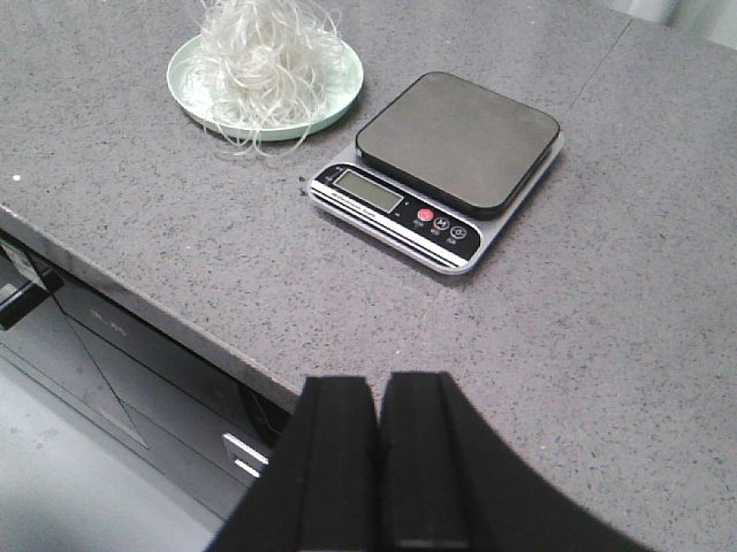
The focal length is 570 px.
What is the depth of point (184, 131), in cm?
51.1
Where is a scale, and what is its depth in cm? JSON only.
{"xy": [433, 177], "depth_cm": 43.9}
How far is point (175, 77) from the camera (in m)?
0.533
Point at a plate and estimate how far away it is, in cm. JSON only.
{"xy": [343, 86], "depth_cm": 54.9}
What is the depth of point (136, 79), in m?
0.556
